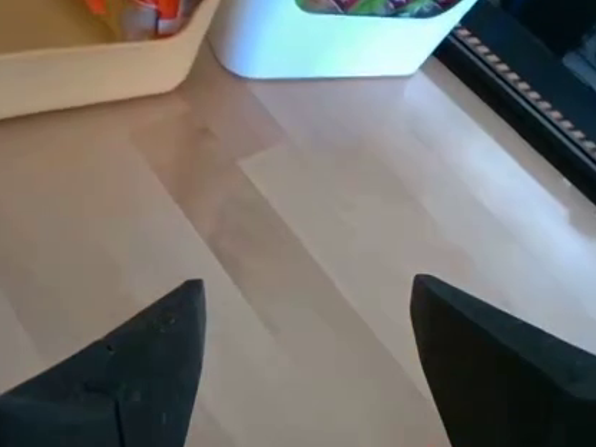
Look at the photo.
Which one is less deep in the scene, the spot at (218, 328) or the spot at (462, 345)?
the spot at (462, 345)
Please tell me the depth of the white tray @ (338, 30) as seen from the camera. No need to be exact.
12 inches
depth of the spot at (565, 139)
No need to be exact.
15 inches
